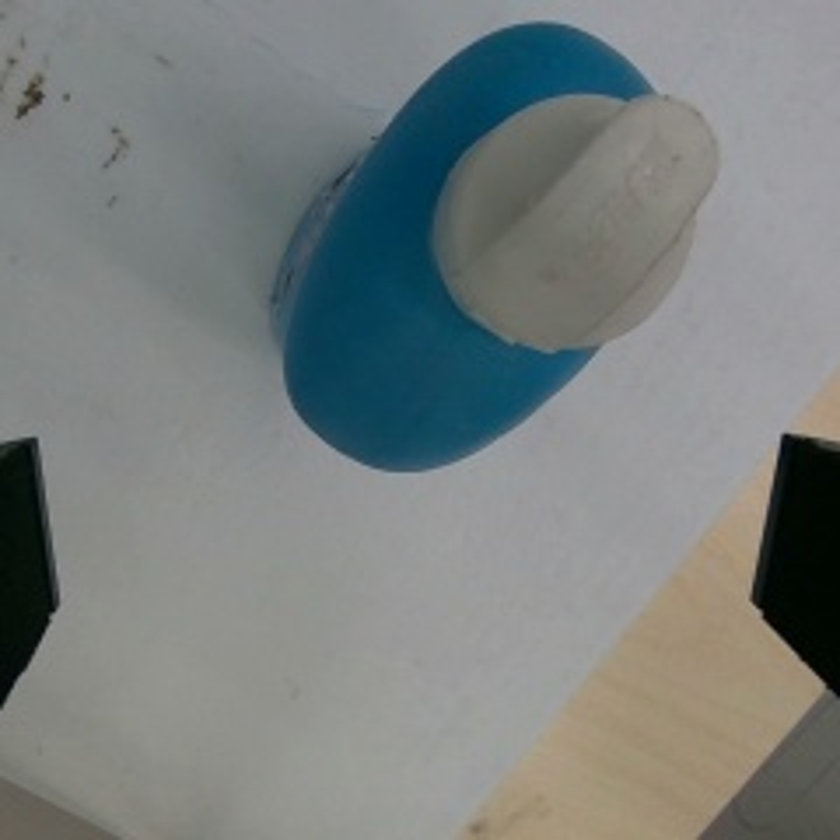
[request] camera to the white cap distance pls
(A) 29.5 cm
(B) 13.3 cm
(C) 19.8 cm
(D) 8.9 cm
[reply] (D) 8.9 cm
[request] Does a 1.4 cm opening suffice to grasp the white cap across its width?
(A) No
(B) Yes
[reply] (A) No
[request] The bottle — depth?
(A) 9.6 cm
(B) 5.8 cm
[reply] (A) 9.6 cm
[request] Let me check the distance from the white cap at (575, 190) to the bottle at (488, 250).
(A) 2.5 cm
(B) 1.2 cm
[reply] (B) 1.2 cm
